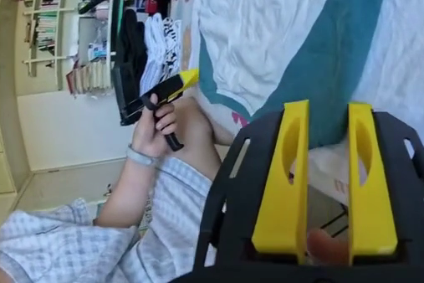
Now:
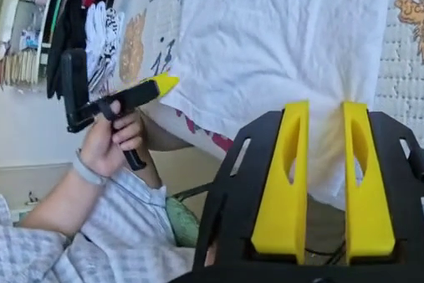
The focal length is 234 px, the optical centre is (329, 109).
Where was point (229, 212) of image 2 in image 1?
on the gripper
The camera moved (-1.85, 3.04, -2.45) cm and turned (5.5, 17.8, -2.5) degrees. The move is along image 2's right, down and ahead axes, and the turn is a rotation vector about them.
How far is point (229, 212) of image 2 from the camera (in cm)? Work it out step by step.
Same point in image 1: it moves with the camera, so can't triangulate
Estimated depth: about 6.6 cm
